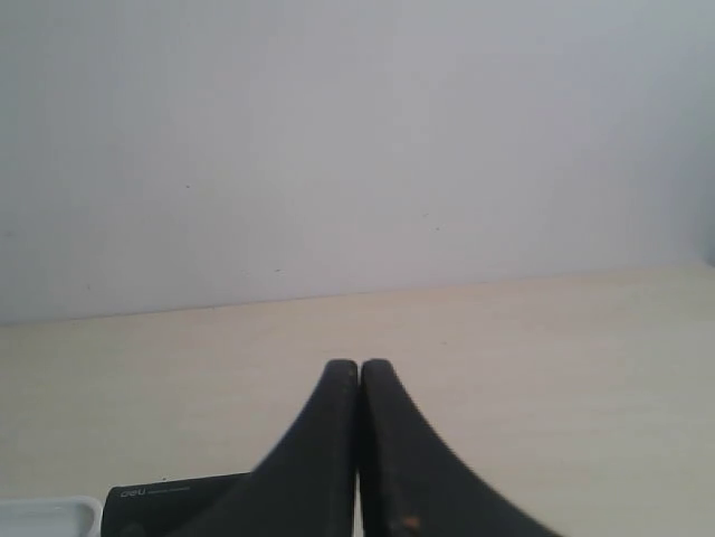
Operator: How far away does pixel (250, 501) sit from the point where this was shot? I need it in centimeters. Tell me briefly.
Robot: The distance between the lens and pixel (250, 501) is 6.7 centimeters.
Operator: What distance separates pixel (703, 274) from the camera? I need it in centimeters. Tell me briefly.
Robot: The depth of pixel (703, 274) is 65.7 centimeters.
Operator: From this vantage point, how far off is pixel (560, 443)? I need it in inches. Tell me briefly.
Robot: Pixel (560, 443) is at a depth of 16.7 inches.
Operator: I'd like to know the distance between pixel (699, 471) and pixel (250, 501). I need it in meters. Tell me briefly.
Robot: The distance of pixel (699, 471) from pixel (250, 501) is about 0.426 meters.
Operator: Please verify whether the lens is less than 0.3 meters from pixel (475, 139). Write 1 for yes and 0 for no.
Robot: 0
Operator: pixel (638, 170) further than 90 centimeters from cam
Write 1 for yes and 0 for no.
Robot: 0
